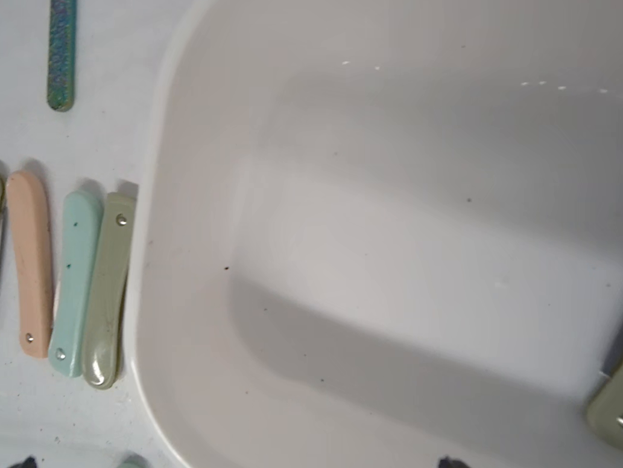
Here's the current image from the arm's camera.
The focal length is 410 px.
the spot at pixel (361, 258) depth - 18.1 cm.
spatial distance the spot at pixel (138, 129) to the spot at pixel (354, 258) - 12.1 cm.
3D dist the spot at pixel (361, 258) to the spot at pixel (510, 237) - 5.5 cm.
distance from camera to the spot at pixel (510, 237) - 17.2 cm.
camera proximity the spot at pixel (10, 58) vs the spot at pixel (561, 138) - The spot at pixel (561, 138).
